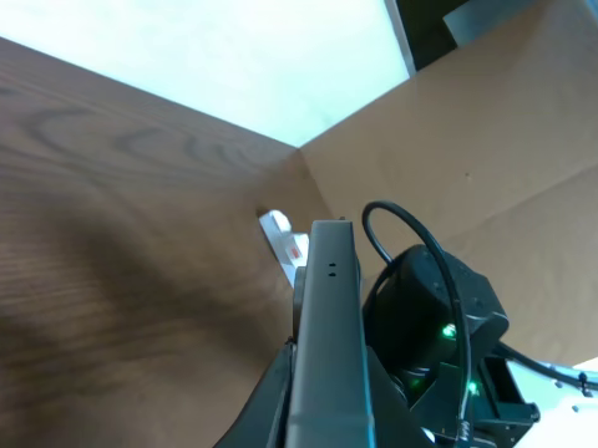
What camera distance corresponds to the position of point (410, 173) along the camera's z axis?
103.3 cm

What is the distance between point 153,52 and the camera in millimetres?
542

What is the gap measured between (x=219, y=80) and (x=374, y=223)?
21.91 inches

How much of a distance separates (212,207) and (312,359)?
54.8 centimetres

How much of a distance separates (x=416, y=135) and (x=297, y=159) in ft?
1.068

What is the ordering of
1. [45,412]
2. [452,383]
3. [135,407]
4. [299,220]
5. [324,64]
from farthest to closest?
[299,220] > [324,64] > [135,407] > [45,412] > [452,383]

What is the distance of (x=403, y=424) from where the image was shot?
0.063 metres

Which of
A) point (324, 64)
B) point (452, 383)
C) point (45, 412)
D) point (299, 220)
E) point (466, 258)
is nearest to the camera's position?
point (452, 383)

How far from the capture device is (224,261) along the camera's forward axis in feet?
1.859

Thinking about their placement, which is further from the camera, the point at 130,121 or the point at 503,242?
the point at 503,242

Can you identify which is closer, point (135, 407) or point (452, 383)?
point (452, 383)

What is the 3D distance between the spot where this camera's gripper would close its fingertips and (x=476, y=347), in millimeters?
170

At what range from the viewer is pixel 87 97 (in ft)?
1.597

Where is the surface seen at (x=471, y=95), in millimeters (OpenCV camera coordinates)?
(432, -323, 974)

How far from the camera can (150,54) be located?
540mm

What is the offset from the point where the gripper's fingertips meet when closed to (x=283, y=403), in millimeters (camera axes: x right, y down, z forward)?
(-11, -4, -26)

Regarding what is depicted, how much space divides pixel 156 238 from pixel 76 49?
9.08 inches

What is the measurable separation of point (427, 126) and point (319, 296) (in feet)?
3.340

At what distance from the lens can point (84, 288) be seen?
14.23 inches

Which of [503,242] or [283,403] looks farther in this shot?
[503,242]

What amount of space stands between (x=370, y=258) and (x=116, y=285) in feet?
2.474

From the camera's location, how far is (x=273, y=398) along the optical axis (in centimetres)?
6.9

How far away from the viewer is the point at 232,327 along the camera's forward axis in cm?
50.8

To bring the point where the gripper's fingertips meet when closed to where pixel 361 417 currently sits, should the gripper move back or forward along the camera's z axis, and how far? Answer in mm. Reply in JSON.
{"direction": "back", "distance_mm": 33}

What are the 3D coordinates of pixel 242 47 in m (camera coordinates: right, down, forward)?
(-0.084, -0.266, 0.621)

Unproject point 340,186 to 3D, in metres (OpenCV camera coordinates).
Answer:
(0.116, -0.104, 1.110)

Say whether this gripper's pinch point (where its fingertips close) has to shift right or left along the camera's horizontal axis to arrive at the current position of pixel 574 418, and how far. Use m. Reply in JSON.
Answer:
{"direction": "right", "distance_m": 0.192}
